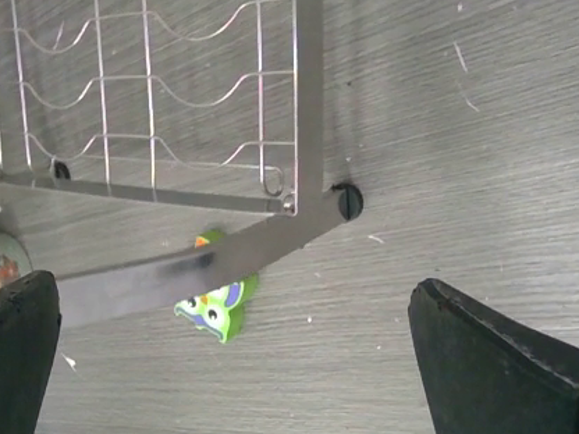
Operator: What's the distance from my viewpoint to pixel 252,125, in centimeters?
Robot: 39.5 centimeters
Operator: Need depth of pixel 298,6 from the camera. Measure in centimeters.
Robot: 34.8 centimeters
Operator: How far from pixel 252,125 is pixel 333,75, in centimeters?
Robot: 6.6 centimeters
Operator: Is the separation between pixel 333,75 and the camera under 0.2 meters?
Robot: no
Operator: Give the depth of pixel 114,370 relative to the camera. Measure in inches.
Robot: 20.6 inches
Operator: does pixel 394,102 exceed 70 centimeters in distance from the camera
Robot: no
